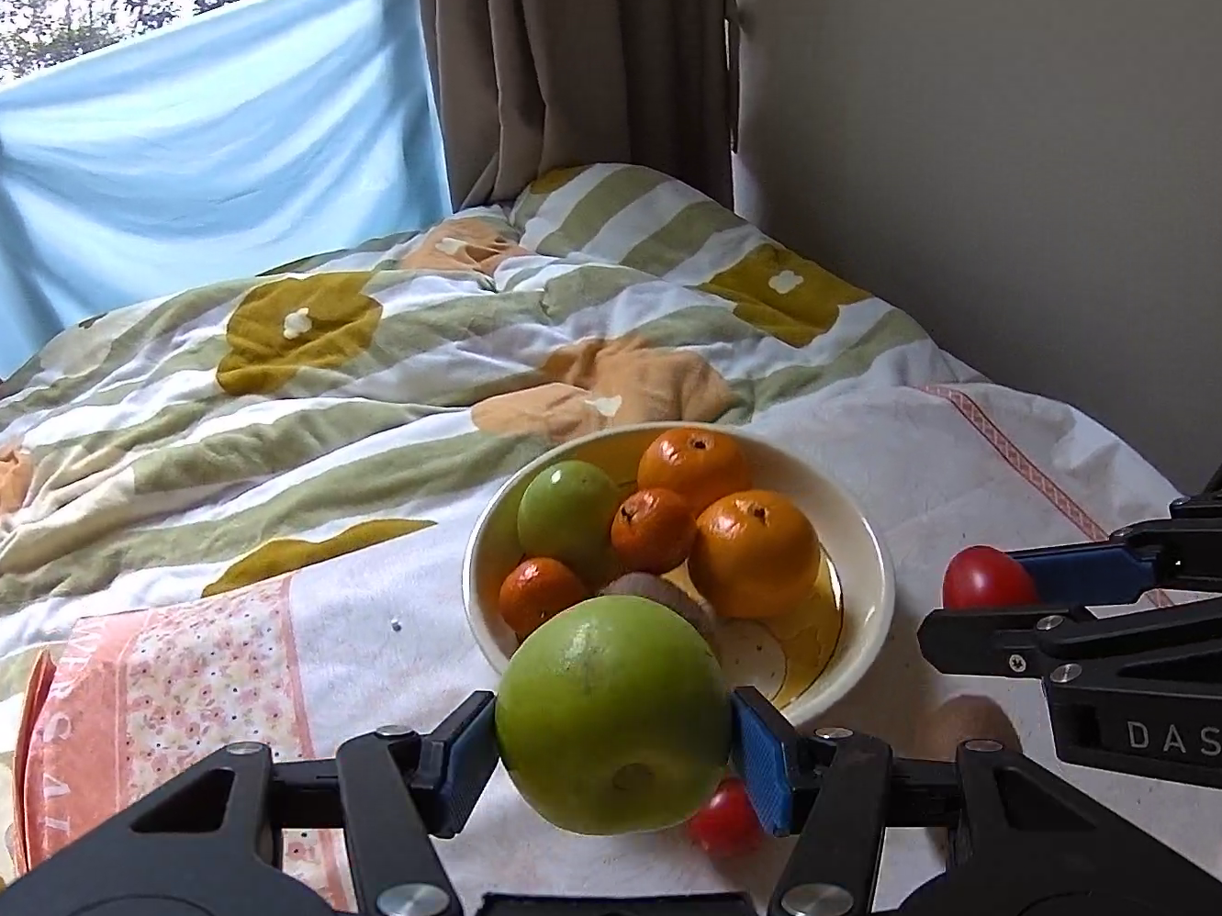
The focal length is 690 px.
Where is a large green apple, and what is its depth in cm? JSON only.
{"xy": [613, 722], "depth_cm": 12.3}
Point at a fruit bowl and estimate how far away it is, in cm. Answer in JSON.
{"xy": [807, 656], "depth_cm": 30.6}
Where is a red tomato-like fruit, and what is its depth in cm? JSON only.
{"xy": [980, 577], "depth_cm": 17.0}
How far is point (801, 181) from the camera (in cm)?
117.3
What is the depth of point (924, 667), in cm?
30.5
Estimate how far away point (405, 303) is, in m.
0.828
